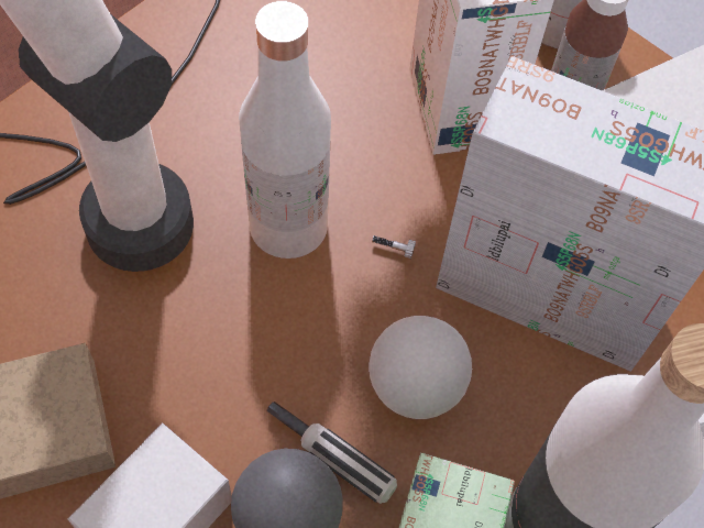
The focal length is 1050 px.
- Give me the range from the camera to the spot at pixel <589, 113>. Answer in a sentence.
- The spot at pixel <589, 113> appears at a camera distance of 0.618m.
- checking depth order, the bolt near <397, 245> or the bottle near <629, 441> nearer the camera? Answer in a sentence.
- Depth-wise, of the bolt near <397, 245> and the bottle near <629, 441>, the nearer is the bottle.
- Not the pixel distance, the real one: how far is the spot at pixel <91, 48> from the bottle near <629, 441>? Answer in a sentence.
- From the spot at pixel <91, 48> to the bottle near <629, 441> it is 0.352m.
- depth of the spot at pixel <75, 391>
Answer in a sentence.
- The distance between the lens and the spot at pixel <75, 391> is 0.702m.
